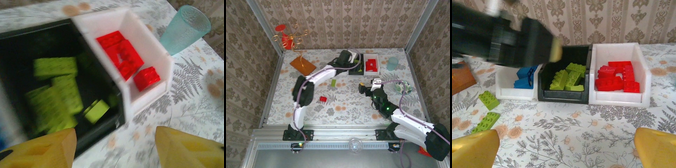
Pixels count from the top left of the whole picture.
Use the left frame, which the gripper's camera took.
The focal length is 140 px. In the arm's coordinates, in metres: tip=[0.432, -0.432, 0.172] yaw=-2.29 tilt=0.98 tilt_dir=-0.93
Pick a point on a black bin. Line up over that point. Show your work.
Black bin: pixel (21, 38)
Where the gripper would land: (92, 145)
Error right in the picture ≈ -0.109 m
Error up in the picture ≈ 0.125 m
Picture right, in the arm's axes = (cos(yaw), sin(yaw)) = (cos(-2.29), sin(-2.29)) = (-0.659, -0.752)
Picture up, in the arm's axes = (-sin(yaw), cos(yaw)) = (0.752, -0.659)
Move = error right × picture right + error up × picture up = -0.109 × (-0.659, -0.752) + 0.125 × (0.752, -0.659) = (0.166, 0.000) m
Target = tip + move = (0.432, -0.432) + (0.166, 0.000) = (0.598, -0.432) m
Length of the move = √(0.166² + 0.000²) = 0.166 m
Already lined up (within 0.02 m)? 0.166 ≥ 0.02, so no
